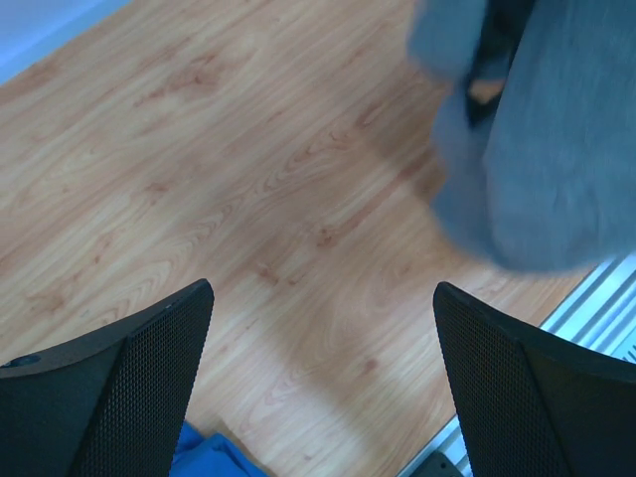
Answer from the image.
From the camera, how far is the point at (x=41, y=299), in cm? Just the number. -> 45.9
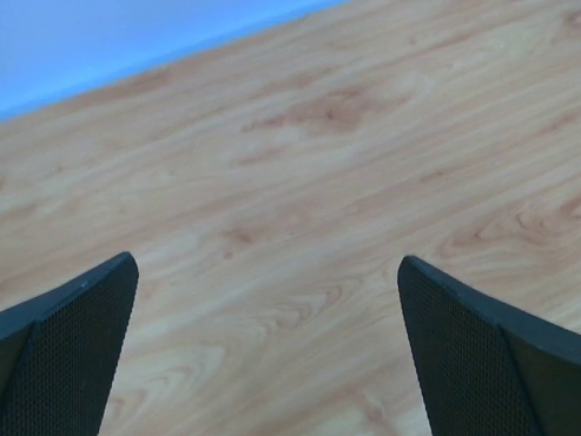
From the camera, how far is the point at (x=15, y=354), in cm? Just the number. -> 7.8
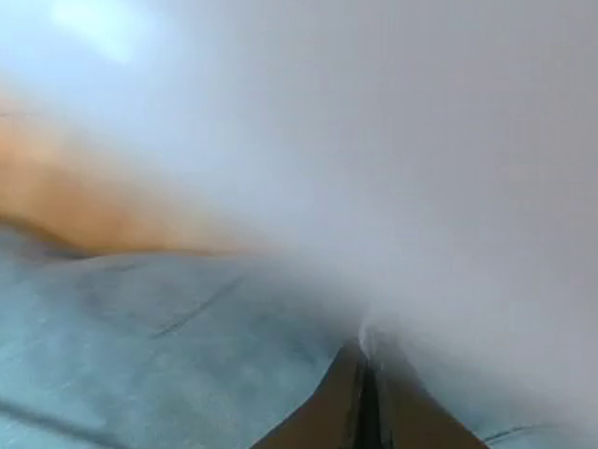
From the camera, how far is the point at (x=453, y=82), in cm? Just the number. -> 16.8
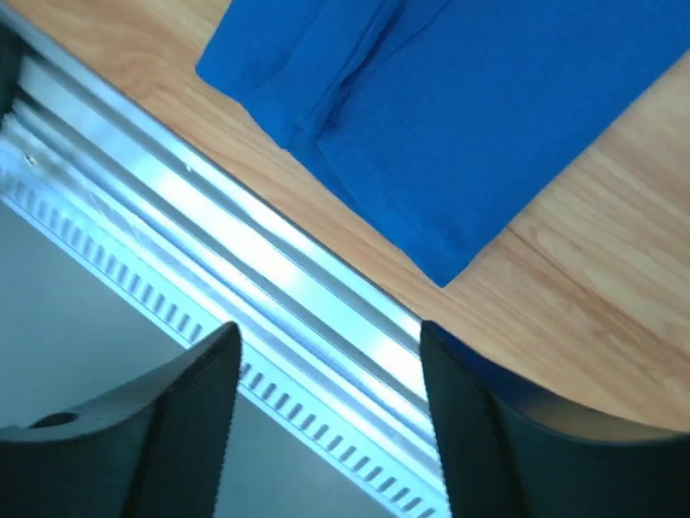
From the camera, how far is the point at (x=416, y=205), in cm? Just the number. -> 22.4
